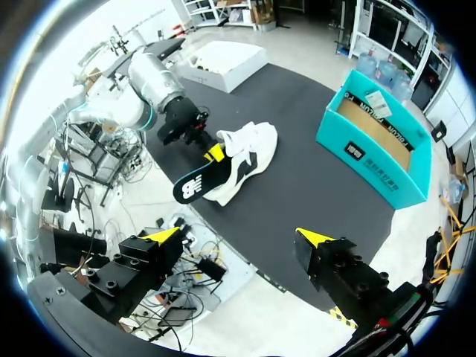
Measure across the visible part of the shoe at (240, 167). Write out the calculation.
True size: about 20.7 cm
Endpoints: (235, 194), (250, 122)
Size in the image = sqrt((250 - 235)^2 + (194 - 122)^2) = 74 px
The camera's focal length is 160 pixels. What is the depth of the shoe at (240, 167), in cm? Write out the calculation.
Distance = focal length * true size / size in the image = 160 * 20.7 / 74 = 44.8 cm
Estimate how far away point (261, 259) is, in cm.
38.8
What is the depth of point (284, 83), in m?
0.57
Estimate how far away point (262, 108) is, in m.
0.54
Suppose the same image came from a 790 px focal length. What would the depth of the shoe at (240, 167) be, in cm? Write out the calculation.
Distance = focal length * true size / size in the image = 790 * 20.7 / 74 = 221.0 cm
